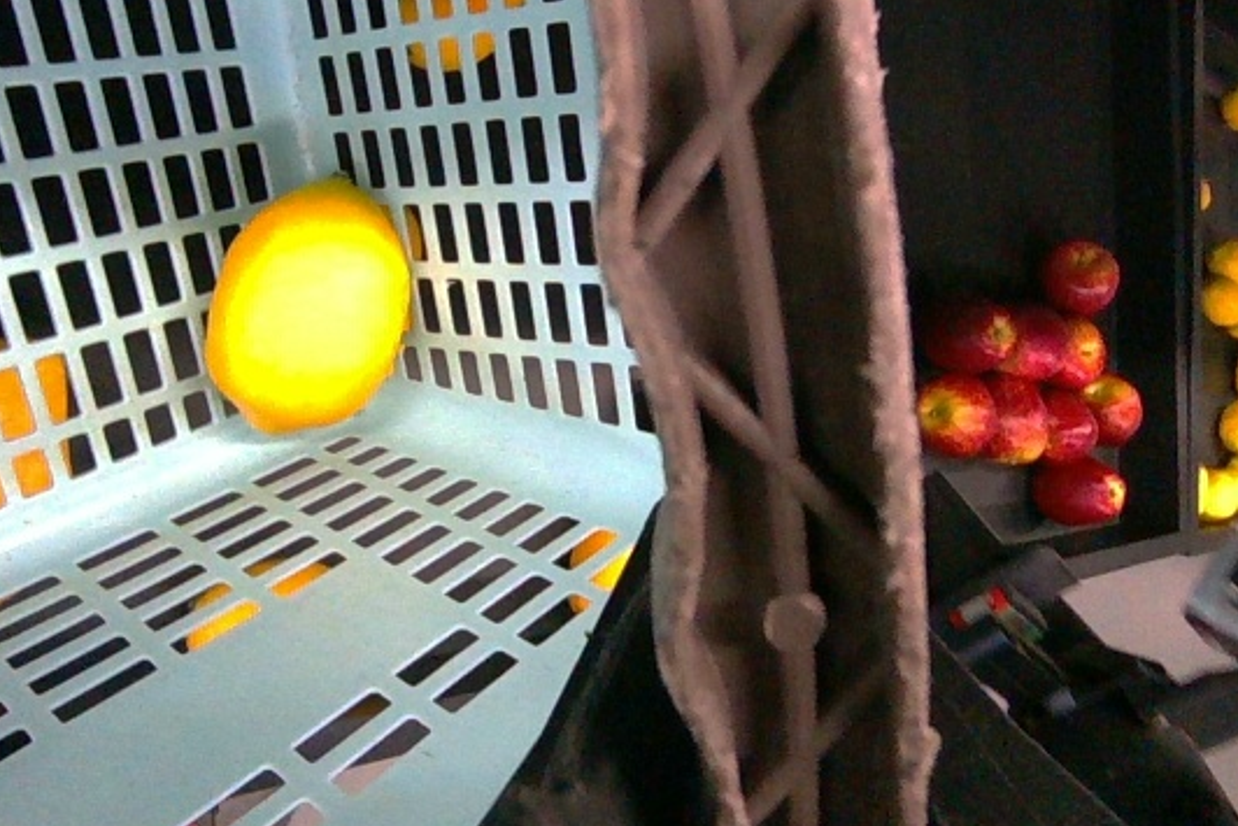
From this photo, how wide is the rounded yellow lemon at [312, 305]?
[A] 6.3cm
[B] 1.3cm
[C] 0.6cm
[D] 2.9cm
A

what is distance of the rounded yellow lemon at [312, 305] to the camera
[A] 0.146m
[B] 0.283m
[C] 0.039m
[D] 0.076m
B

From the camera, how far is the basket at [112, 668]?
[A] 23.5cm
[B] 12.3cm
A

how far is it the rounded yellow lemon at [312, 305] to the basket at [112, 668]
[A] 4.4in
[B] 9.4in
A

